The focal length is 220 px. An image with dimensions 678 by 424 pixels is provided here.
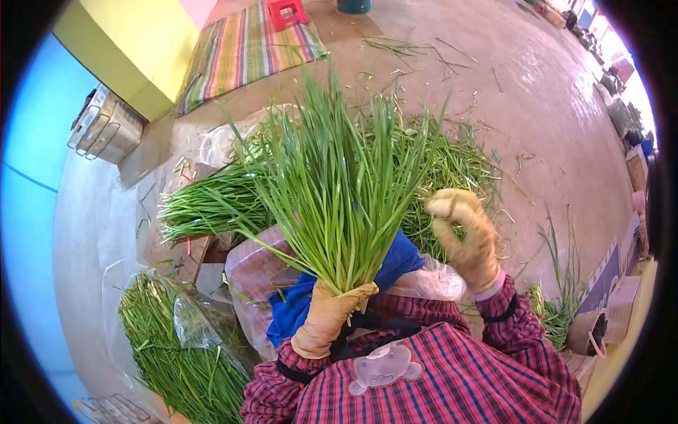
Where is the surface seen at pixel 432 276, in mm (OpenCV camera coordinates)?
(176, 123, 339)

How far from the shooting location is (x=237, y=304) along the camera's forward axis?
384 millimetres

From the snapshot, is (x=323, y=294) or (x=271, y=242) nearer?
(x=323, y=294)

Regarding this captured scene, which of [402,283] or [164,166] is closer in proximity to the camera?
[402,283]

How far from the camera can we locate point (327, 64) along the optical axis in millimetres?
1010

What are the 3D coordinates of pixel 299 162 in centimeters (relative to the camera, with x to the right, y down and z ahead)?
(-4.7, -6.5, 30.8)

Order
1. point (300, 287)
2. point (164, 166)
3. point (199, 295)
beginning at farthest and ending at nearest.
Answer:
point (164, 166) → point (199, 295) → point (300, 287)

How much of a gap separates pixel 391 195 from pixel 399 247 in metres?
0.13

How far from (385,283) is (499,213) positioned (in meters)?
0.77

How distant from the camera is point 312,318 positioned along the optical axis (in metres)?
0.27

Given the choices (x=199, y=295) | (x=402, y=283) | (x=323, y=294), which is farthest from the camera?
(x=199, y=295)

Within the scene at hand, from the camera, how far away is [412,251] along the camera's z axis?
1.211 feet

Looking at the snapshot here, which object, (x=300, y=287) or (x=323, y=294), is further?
(x=300, y=287)

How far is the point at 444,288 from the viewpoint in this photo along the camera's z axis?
347 mm

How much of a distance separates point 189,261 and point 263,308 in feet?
1.16

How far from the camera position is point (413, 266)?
1.118 ft

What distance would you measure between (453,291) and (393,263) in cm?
15.1

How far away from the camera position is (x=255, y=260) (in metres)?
0.38

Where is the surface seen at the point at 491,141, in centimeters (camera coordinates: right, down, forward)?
(79.8, -33.0, 83.9)

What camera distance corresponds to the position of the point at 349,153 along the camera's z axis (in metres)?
0.30

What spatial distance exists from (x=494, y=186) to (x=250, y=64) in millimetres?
1501

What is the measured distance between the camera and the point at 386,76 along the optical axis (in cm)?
97.0

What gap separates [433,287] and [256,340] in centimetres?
35.6
